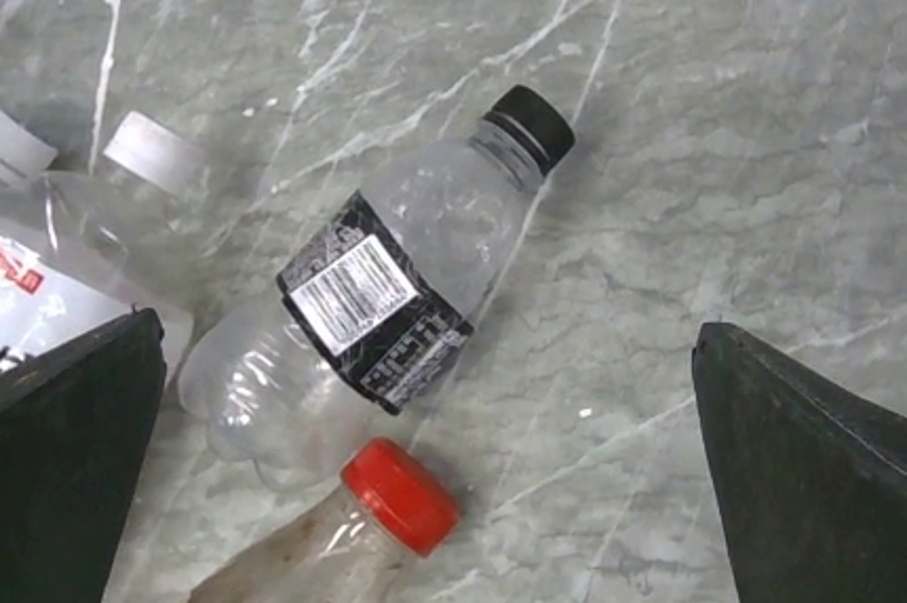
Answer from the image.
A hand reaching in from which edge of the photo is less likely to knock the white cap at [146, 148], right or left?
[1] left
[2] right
[2]
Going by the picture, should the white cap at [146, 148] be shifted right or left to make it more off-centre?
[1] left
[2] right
[1]
